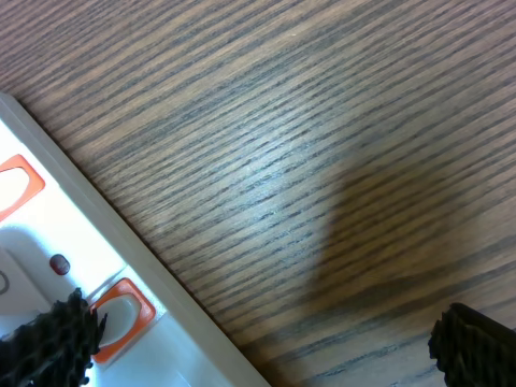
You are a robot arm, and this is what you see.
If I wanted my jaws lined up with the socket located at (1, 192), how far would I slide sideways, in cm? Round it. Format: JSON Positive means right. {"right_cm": -9}
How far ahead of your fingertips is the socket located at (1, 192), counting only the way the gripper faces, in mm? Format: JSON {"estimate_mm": 26}
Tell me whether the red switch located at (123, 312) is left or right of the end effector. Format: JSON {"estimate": "left"}
